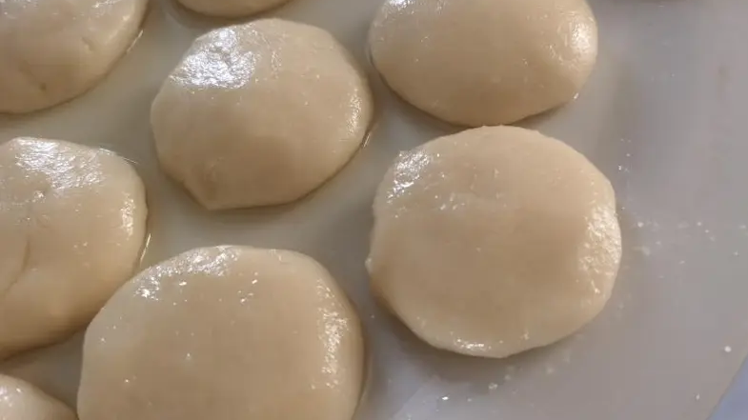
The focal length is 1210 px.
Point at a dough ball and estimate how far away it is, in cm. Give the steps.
Position in the image: (495, 241)
Endpoints: (371, 245), (618, 237)
Size in pixels = sqrt((618 - 371)**2 + (245 - 237)**2) = 247 px
Physical size ~ 6.0 cm
Depth = focal length * physical size / size in pixels = 1210 * 6.0 / 247 = 29.4 cm
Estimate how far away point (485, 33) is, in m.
0.33
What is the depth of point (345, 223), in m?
0.32
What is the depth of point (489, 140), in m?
0.31
